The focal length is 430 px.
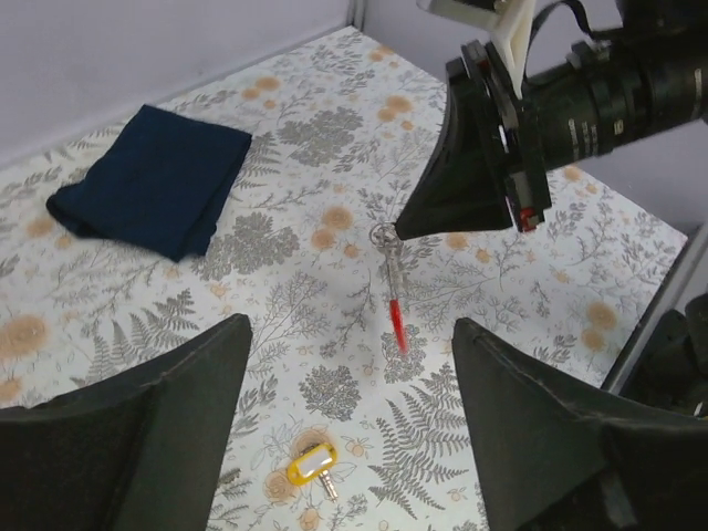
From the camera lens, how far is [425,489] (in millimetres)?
399

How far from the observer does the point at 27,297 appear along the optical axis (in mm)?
450

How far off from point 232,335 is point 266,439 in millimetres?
311

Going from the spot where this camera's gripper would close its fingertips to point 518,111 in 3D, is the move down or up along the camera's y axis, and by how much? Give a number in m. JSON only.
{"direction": "up", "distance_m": 0.096}

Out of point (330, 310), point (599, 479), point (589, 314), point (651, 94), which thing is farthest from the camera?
point (589, 314)

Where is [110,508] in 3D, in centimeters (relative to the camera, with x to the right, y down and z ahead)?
(-4.1, 3.9, 7.1)

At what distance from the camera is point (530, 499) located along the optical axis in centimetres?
8.5

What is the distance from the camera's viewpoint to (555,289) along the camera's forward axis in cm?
55.0

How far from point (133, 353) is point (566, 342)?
482mm

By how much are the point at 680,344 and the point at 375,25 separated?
0.769 m

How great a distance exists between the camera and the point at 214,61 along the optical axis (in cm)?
70.2

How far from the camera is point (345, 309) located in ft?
1.616

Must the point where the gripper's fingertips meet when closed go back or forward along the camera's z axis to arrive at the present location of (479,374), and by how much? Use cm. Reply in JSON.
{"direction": "back", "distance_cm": 3.0}

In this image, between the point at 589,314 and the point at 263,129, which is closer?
the point at 589,314

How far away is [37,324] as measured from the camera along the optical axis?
1.428ft

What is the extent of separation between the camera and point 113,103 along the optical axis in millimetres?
616

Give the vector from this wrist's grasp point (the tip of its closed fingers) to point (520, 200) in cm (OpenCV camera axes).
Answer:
(10.0, -6.0, 10.2)

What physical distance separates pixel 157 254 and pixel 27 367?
0.548 ft

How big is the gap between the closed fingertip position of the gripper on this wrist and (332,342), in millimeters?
325

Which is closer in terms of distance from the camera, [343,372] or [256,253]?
[343,372]

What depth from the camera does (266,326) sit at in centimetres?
46.8

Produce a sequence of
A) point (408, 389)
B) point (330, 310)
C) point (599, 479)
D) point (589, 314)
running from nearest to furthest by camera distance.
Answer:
point (599, 479) < point (408, 389) < point (330, 310) < point (589, 314)

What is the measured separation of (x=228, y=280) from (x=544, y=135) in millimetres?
372

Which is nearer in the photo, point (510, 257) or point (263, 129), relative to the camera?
point (510, 257)

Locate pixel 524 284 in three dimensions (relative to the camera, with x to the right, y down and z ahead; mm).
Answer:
(214, 17, 547)

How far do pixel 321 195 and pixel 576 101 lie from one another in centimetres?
39.8

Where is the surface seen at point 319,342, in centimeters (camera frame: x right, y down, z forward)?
(-4.1, 7.7, 46.6)
